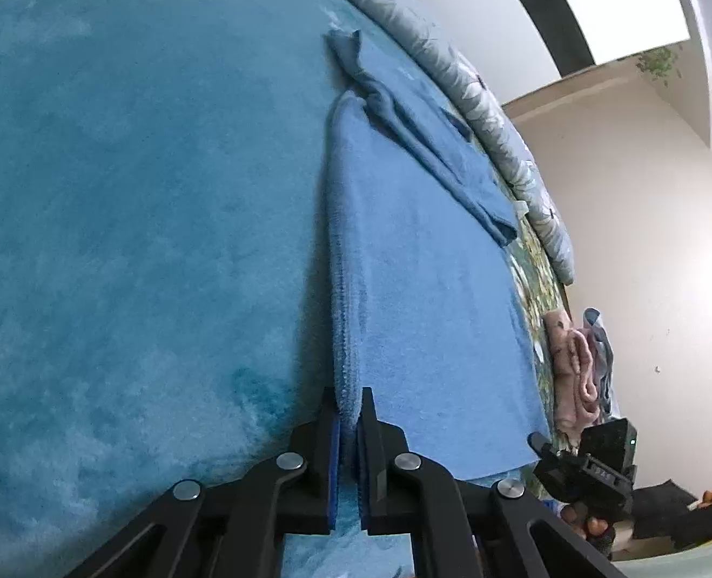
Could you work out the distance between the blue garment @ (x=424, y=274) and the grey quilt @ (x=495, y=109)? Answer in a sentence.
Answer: Measured in 3D, the distance from the blue garment @ (x=424, y=274) to the grey quilt @ (x=495, y=109) is 62.3 cm.
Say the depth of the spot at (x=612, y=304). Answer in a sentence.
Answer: The spot at (x=612, y=304) appears at a camera distance of 176.4 cm.
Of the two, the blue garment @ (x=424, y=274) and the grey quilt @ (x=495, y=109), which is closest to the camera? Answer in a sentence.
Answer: Checking the blue garment @ (x=424, y=274) against the grey quilt @ (x=495, y=109), the one with less depth is the blue garment.
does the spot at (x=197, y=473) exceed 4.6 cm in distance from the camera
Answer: Yes.
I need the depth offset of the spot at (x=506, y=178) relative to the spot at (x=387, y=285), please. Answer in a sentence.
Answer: Behind the spot at (x=387, y=285), at a greater camera distance, sits the spot at (x=506, y=178), by 56.2 cm.
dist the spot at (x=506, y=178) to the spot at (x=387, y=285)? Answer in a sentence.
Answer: A straight line from the spot at (x=506, y=178) to the spot at (x=387, y=285) would be 71.9 cm long.
